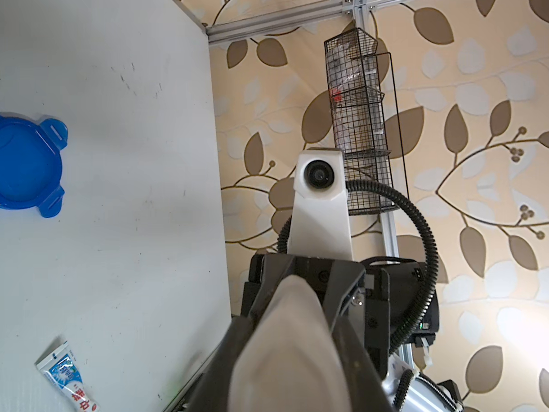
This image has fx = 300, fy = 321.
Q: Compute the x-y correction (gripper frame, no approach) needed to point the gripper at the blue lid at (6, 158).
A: Left 27.2 cm, then down 3.9 cm
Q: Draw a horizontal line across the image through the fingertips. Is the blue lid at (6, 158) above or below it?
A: Above
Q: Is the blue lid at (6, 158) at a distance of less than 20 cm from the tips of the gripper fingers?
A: No
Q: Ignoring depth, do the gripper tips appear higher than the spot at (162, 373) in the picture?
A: Yes
